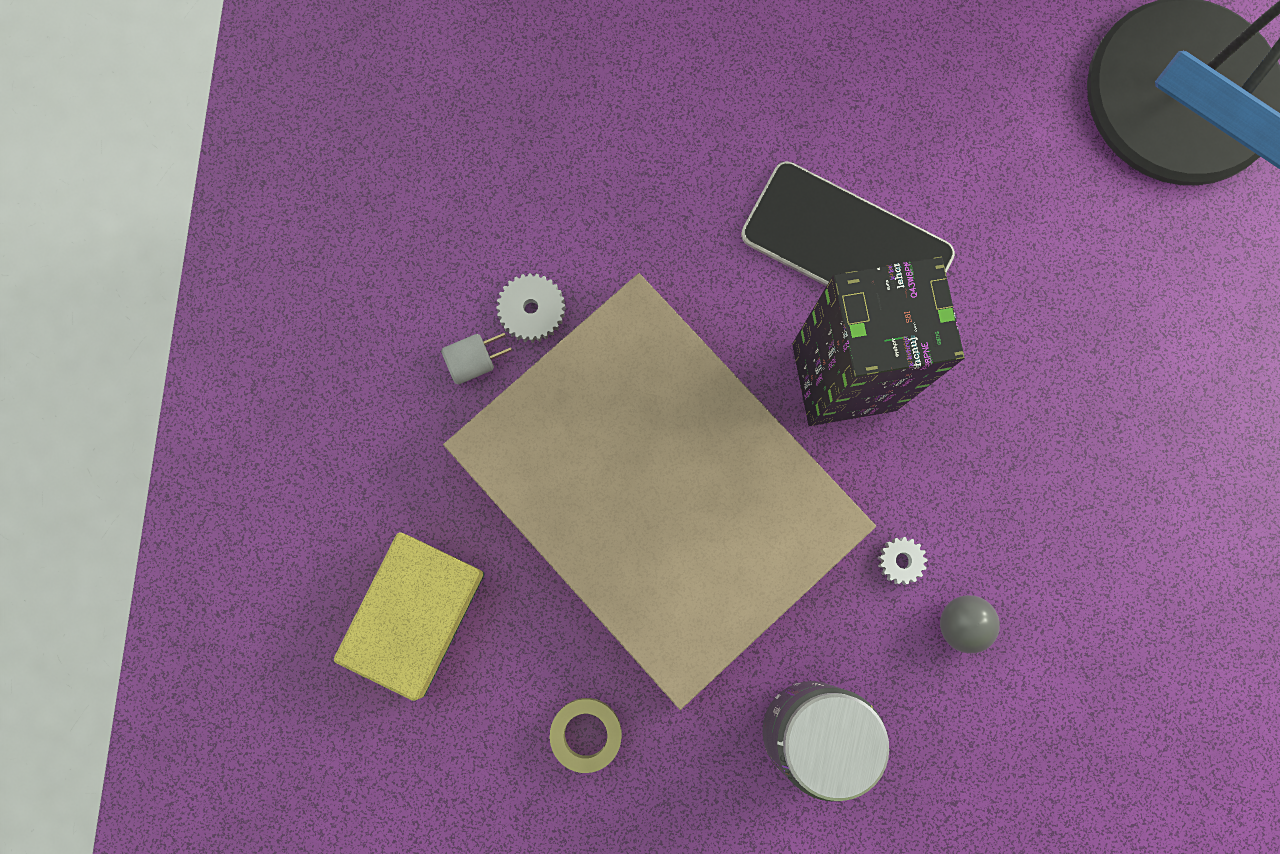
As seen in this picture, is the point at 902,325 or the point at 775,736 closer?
the point at 902,325

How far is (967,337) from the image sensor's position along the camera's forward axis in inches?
37.69

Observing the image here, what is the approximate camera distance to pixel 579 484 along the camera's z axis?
89.4 cm

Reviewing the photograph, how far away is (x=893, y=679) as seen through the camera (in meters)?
0.915

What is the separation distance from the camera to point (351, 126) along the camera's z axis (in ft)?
3.213

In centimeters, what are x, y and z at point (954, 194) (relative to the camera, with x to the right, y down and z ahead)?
(25.2, -18.6, 97.6)

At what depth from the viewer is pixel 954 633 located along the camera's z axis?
887mm

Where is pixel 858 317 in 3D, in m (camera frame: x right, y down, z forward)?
(0.136, -0.068, 0.758)

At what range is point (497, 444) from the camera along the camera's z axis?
89.8cm

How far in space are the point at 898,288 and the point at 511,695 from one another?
16.31 inches

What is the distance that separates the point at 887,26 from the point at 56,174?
1.417 m

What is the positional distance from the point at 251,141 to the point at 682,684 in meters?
0.547

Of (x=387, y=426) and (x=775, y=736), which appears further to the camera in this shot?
(x=387, y=426)

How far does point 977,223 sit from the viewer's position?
3.189ft

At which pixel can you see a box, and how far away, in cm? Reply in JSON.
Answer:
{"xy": [659, 489], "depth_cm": 89.4}

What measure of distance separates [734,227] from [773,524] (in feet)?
0.802

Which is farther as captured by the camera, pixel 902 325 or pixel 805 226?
pixel 805 226

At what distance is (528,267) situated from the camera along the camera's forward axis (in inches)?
37.90
